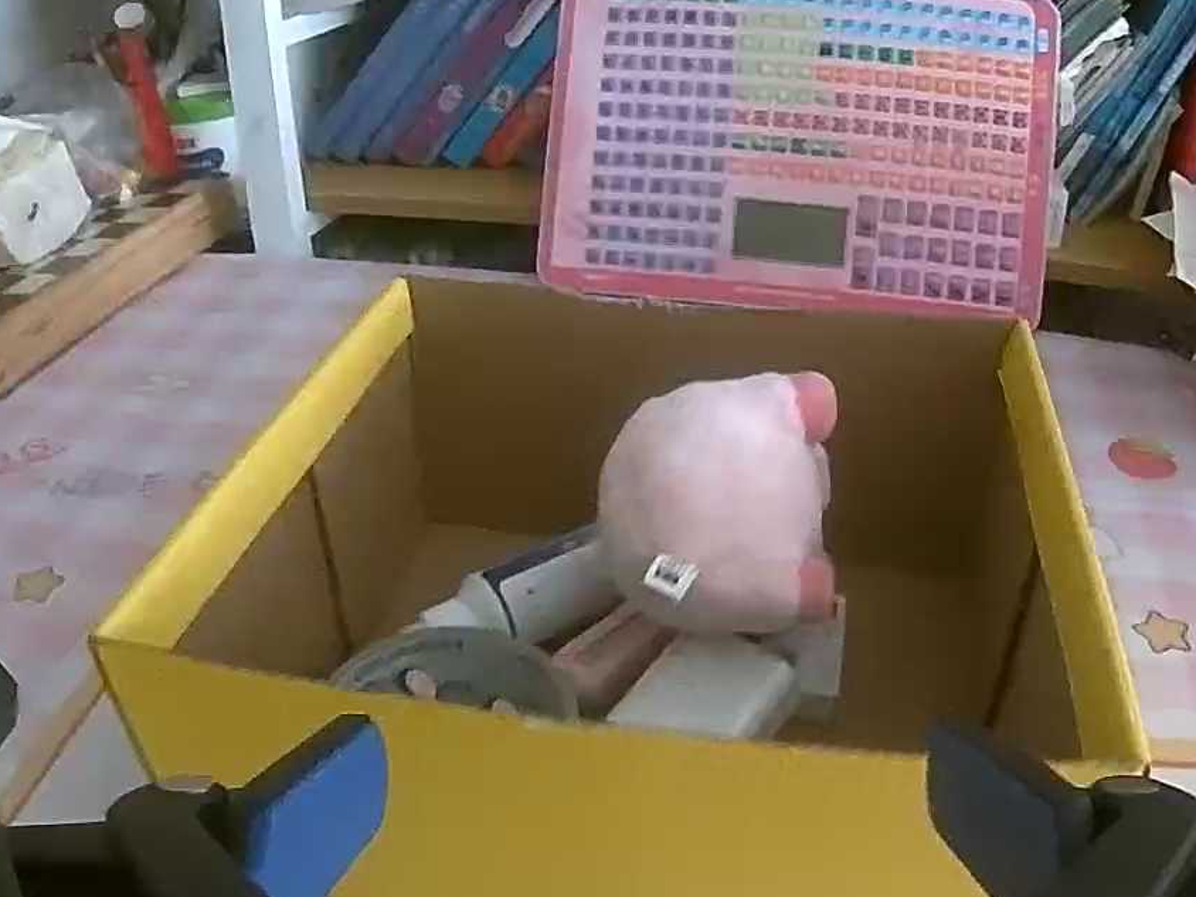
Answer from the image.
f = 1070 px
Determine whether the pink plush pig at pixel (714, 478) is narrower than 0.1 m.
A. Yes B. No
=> A
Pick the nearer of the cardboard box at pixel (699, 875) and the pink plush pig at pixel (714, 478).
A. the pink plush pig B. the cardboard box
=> B
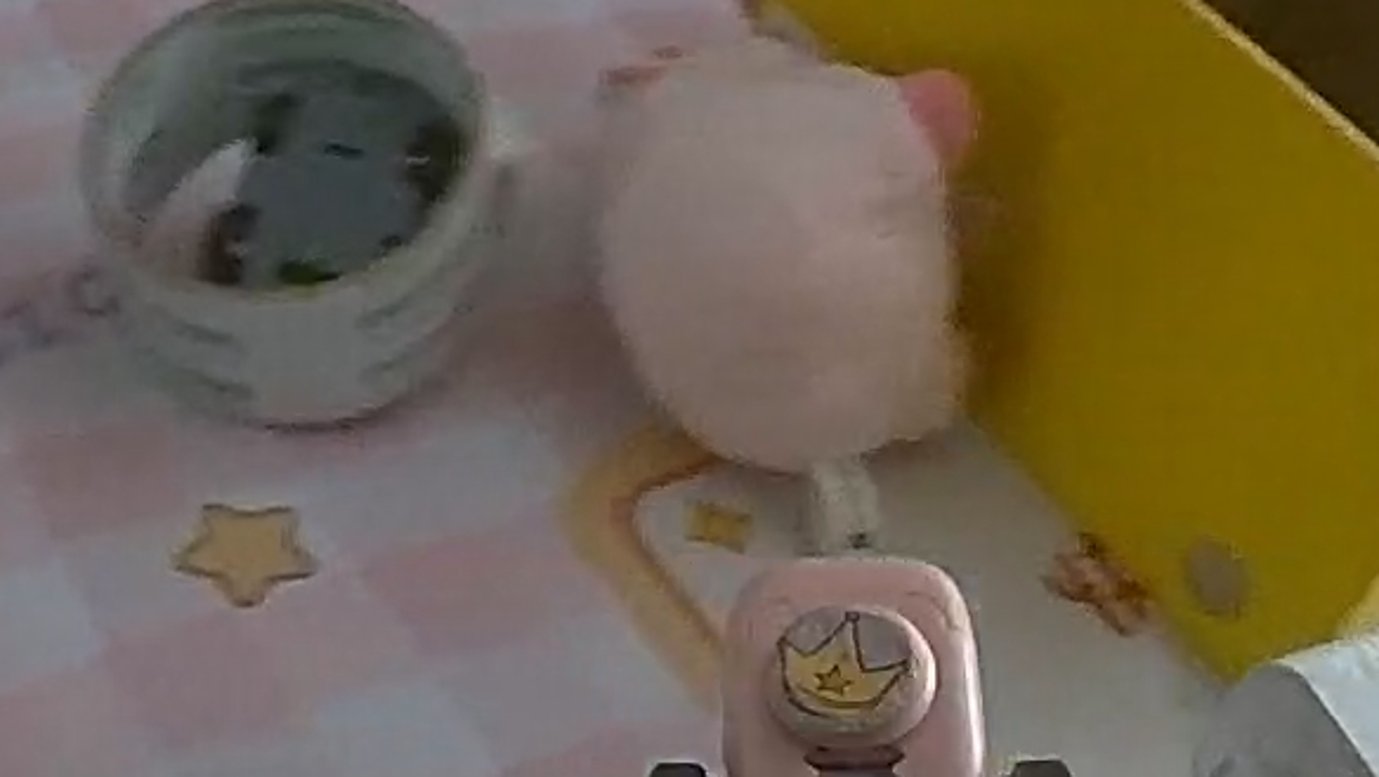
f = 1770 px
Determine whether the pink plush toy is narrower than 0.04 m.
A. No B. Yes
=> A
